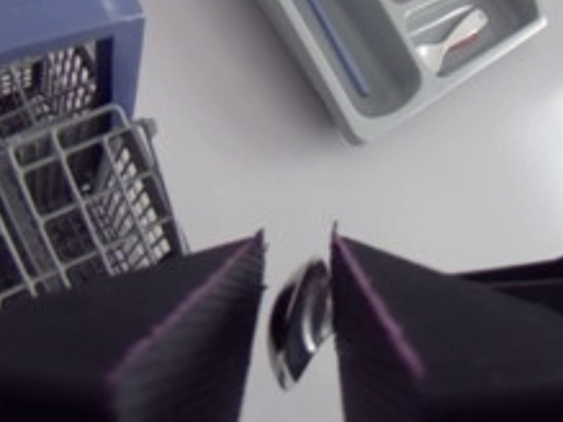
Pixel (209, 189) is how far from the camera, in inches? 14.6 inches.
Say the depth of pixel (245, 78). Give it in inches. 15.8 inches.
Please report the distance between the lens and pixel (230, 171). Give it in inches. 15.0 inches.
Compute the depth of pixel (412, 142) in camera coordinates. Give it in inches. 17.4 inches.
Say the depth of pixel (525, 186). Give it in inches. 18.8 inches.
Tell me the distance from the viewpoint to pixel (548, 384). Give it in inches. 1.5 inches.
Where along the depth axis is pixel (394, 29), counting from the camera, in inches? 16.4 inches.
